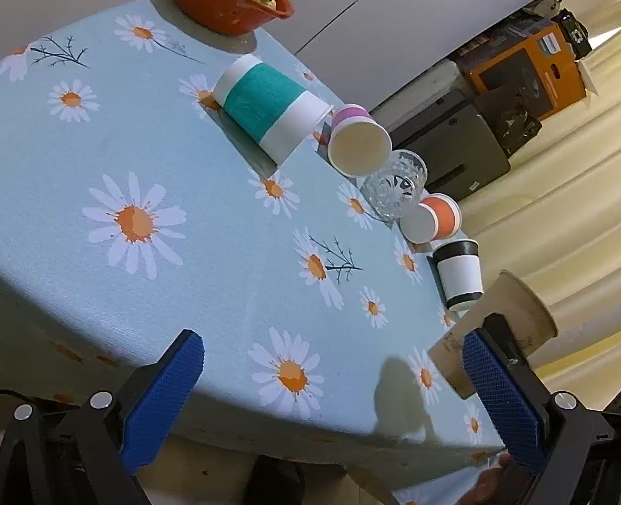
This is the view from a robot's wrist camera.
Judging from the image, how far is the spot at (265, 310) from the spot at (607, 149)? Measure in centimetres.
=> Roughly 147.7 cm.
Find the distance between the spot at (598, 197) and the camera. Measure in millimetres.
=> 872 mm.
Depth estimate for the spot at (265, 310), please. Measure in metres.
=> Close to 0.212 m.
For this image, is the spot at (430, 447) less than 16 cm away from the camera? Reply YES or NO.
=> NO
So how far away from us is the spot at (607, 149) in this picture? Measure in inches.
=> Roughly 34.1 in.
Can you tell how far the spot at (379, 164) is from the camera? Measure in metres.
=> I'd say 0.380 m.
